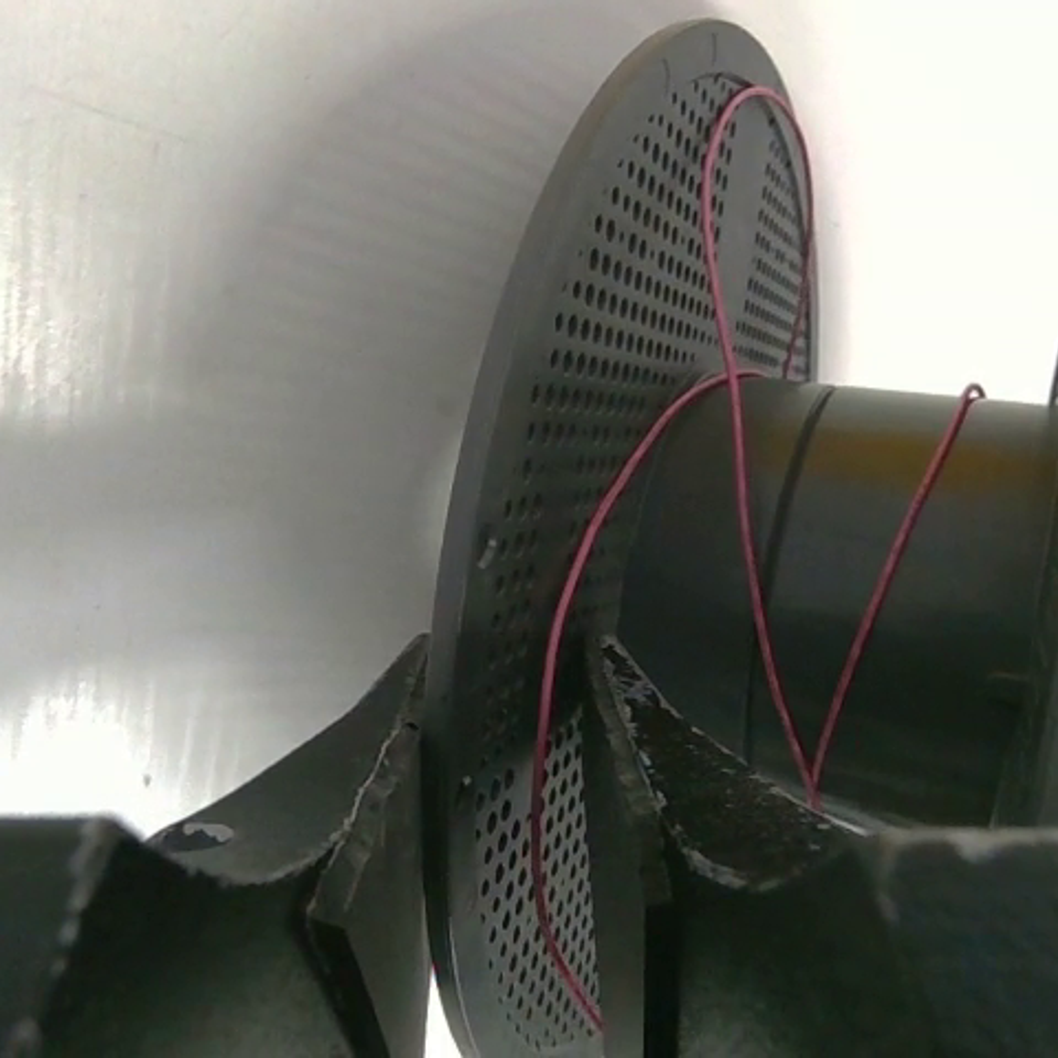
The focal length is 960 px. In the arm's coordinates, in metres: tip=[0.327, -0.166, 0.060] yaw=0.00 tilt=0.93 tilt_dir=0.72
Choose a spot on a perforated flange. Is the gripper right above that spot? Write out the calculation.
Perforated flange: pixel (600, 342)
Spot straight below the gripper: (514, 677)
Gap right in the image ≈ 0.015 m
Gap up in the image ≈ 0.051 m
Image right, in the arm's axes = (cos(yaw), sin(yaw)) = (cos(0.00), sin(0.00)) = (1.000, 0.000)
Image up, in the arm's axes = (-sin(yaw), cos(yaw)) = (0.000, 1.000)
Move = gap right · image right + gap up · image up = 0.015 · (1.000, 0.000) + 0.051 · (0.000, 1.000) = (0.015, 0.051) m
New position = tip + move = (0.327, -0.166) + (0.015, 0.051) = (0.342, -0.115) m
Length of the move = √(0.015² + 0.051²) = 0.053 m
Lined up (within 0.02 m)? 0.053 ≥ 0.02, so no
